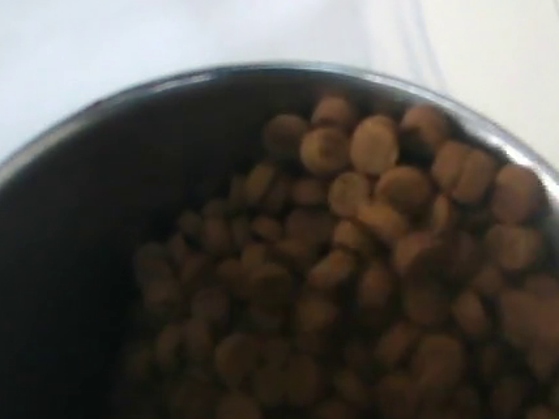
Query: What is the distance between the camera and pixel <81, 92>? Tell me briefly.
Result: Seen from the camera, pixel <81, 92> lies at a depth of 14.5in.
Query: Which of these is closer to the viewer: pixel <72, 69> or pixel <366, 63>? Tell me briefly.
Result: Of pixel <72, 69> and pixel <366, 63>, the lower depth value goes to pixel <72, 69>.
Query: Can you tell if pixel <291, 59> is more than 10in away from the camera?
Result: Yes.
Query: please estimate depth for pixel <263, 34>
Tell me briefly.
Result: Relative to the camera, pixel <263, 34> sits at a depth of 16.1in.
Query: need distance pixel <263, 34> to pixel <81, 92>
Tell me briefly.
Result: The straight-line distance between pixel <263, 34> and pixel <81, 92> is 4.6in.
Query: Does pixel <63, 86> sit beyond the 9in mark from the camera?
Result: Yes.
